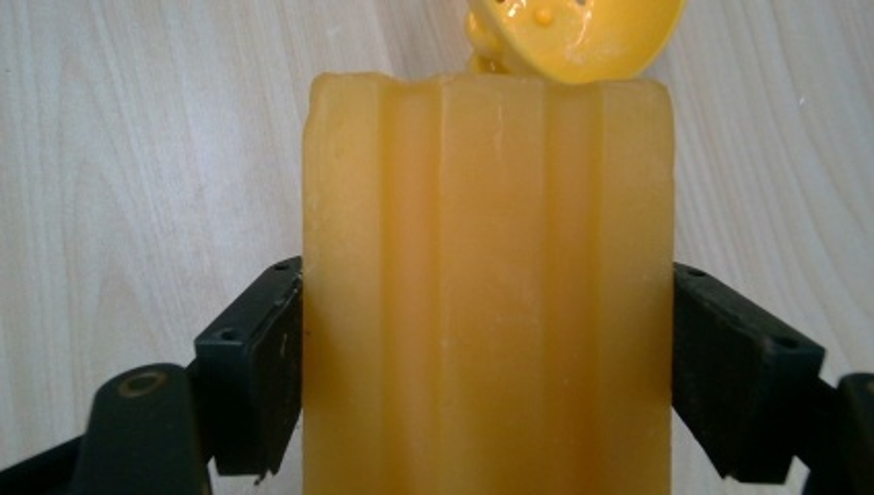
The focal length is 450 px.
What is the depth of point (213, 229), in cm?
16.6
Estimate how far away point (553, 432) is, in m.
0.08
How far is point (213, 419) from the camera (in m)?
0.07
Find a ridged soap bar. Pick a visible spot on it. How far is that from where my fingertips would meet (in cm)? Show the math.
Where the fingertips would meet: at (471, 281), depth: about 11.2 cm
Ridged soap bar: at (491, 287), depth: about 7.6 cm
Ahead = object depth - fingertip depth = 7.6 - 11.2 = -3.6 cm
Right of the fingertips: about 0.1 cm
Down from the fingertips: about -0.2 cm
Distance = sqrt(ahead^2 + right^2 + down^2) = sqrt((-3.6)^2 + 0.1^2 + (-0.2)^2) = 3.6 cm
